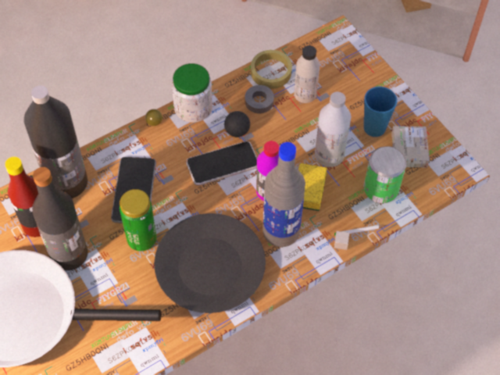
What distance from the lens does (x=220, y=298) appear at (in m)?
1.816

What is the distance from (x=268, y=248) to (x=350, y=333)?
31.14 inches

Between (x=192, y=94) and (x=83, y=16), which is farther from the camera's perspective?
(x=83, y=16)

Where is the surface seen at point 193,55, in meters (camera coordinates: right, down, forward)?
(-0.187, -0.435, 3.084)

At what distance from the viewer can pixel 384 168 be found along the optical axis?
1855mm

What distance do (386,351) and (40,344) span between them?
111.1 centimetres

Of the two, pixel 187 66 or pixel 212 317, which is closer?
pixel 212 317

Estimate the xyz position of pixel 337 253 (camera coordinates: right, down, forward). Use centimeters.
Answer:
(17.5, 13.3, 187.9)

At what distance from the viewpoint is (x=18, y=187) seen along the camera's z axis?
1750 mm

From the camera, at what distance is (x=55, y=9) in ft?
10.442

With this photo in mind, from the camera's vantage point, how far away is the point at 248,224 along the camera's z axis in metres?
1.912

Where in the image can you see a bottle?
(22,195)

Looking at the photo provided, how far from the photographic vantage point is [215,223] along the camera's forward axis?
1894 millimetres

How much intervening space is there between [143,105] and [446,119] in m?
0.964

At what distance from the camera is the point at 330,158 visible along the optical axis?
1959 millimetres

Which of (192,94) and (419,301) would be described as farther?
(419,301)

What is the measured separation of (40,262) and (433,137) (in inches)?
34.30

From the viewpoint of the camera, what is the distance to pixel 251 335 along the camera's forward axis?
2577 millimetres
